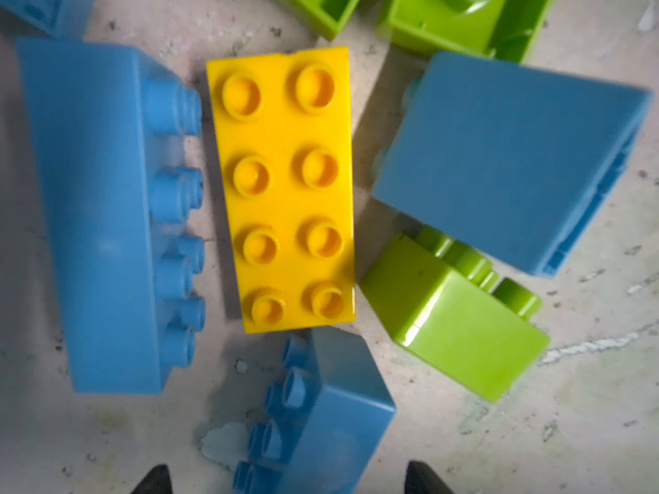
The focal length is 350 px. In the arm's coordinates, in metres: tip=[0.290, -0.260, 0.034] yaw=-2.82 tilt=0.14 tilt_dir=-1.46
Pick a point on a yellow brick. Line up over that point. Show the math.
Yellow brick: pixel (288, 188)
Going straight down, the gripper lands at: (284, 478)
Gap right in the image: about 0.001 m
Gap up in the image: about 0.068 m
Image right, in the arm's axes = (cos(yaw), sin(yaw)) = (cos(-2.82), sin(-2.82)) = (-0.949, -0.316)
Image up, in the arm's axes = (-sin(yaw), cos(yaw)) = (0.316, -0.949)
Move = gap right * image right + gap up * image up = 0.001 * (-0.949, -0.316) + 0.068 * (0.316, -0.949) = (0.021, -0.065) m
Goal = tip + move = (0.290, -0.260) + (0.021, -0.065) = (0.311, -0.325) m
Length of the move = sqrt(0.021^2 + (-0.065)^2) = 0.068 m
Lined up already (within 0.02 m)? 0.068 >= 0.02, so no
